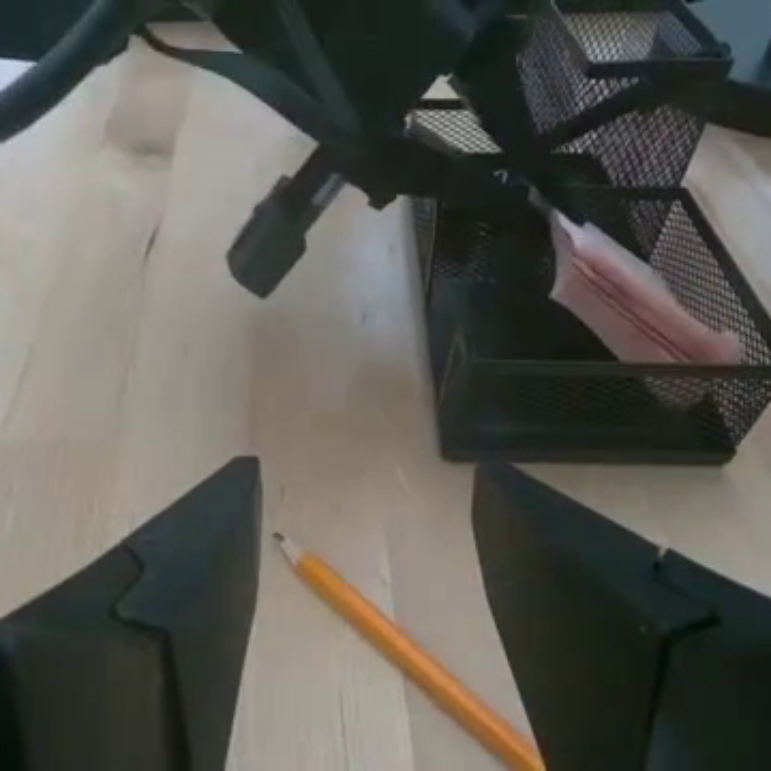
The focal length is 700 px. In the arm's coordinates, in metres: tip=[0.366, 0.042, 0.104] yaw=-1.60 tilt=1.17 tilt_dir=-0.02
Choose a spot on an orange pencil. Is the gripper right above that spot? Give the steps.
Orange pencil: at (388, 635)
Where the gripper would land: (355, 752)
Offset right in the picture: about 0.011 m
Offset up in the picture: about 0.030 m
Picture right, in the arm's axes = (cos(yaw), sin(yaw)) = (cos(-1.60), sin(-1.60)) = (-0.029, -1.000)
Picture up, in the arm's axes = (-sin(yaw), cos(yaw)) = (1.000, -0.029)
Move = offset right * picture right + offset up * picture up = 0.011 * (-0.029, -1.000) + 0.030 * (1.000, -0.029) = (0.030, -0.012) m
Target = tip + move = (0.366, 0.042) + (0.030, -0.012) = (0.396, 0.030) m
Length of the move = sqrt(0.030^2 + (-0.012)^2) = 0.032 m
Lined up (within 0.02 m)? 0.032 >= 0.02, so no
